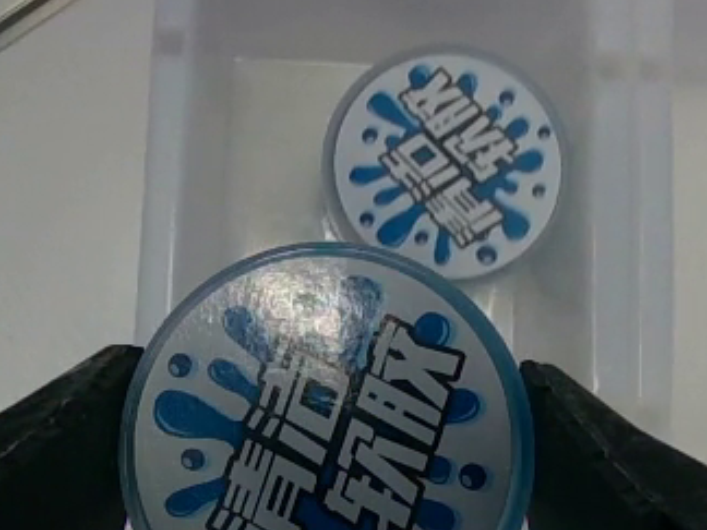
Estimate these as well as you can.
Say the depth of the spot at column 118, row 293.
A. 576 mm
B. 280 mm
C. 401 mm
D. 195 mm
B
Along the viewing direction, how far away is the spot at column 184, row 315?
A. 84 mm
B. 131 mm
C. 53 mm
D. 206 mm
B
The spot at column 210, row 190 and the spot at column 241, row 219: which of them is farther from the lens?
A. the spot at column 241, row 219
B. the spot at column 210, row 190
A
Please estimate how far the spot at column 513, row 502 lies from the spot at column 184, row 315.
A. 99 mm
B. 57 mm
C. 173 mm
D. 32 mm
B
Need to know if the spot at column 374, row 145 is further from the camera than the spot at column 232, row 312.
A. Yes
B. No
A
Could you estimate how far the spot at column 513, row 502 is from the camera?
A. 124 mm
B. 348 mm
C. 583 mm
D. 208 mm
A
